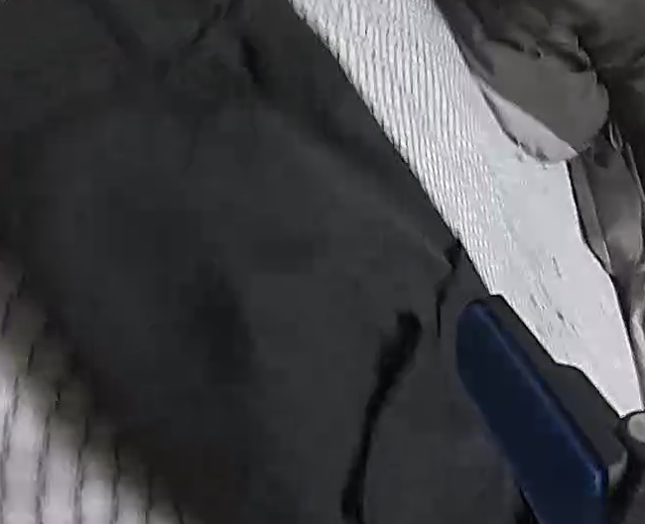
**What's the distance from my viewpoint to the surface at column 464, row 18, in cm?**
51.3 centimeters

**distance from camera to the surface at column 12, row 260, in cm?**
12.2 centimeters

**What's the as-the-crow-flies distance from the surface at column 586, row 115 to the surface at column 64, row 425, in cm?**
63.1 centimeters

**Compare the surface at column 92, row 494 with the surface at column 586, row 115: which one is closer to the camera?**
the surface at column 92, row 494

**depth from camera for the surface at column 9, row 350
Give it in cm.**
11.7 centimeters

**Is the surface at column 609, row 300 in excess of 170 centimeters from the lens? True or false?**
false

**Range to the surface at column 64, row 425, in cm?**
12.3 centimeters

